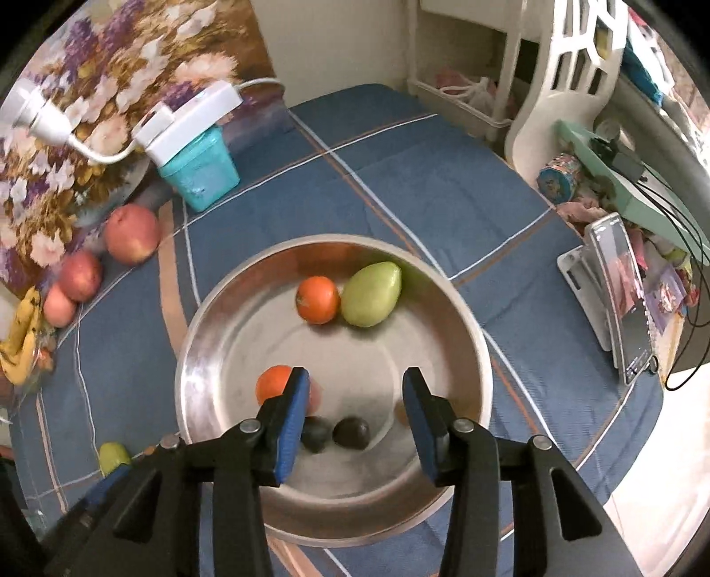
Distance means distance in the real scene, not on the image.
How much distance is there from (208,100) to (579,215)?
0.429 metres

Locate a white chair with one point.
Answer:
(572, 84)

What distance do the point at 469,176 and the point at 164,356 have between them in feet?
1.233

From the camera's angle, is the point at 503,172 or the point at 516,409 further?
the point at 503,172

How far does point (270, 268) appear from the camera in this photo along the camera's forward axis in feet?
0.709

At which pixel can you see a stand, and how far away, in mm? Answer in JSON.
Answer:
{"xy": [586, 299], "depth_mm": 198}

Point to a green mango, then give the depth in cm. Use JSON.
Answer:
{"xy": [372, 294], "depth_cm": 19.0}

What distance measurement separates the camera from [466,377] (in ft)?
0.571

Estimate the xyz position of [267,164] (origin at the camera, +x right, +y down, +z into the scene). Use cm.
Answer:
(-11.0, -17.8, 30.2)

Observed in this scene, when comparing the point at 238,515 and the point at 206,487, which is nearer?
the point at 238,515

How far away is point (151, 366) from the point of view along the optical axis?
21.4cm

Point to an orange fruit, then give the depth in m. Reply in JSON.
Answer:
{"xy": [317, 299], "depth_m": 0.194}

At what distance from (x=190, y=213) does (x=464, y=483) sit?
37.0cm

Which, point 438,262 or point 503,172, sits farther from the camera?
point 503,172

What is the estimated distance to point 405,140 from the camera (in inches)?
11.75

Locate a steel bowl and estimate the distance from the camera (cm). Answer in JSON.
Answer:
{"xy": [209, 355], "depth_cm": 20.2}

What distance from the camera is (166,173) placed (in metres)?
0.216

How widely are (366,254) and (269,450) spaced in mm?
167

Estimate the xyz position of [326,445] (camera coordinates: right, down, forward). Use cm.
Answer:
(-2.0, 10.4, 18.2)

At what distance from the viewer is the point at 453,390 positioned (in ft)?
0.594

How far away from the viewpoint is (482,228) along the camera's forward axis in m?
0.240

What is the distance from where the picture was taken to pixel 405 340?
8.14 inches

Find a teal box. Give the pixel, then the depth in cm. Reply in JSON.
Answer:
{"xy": [202, 178], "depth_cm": 25.0}
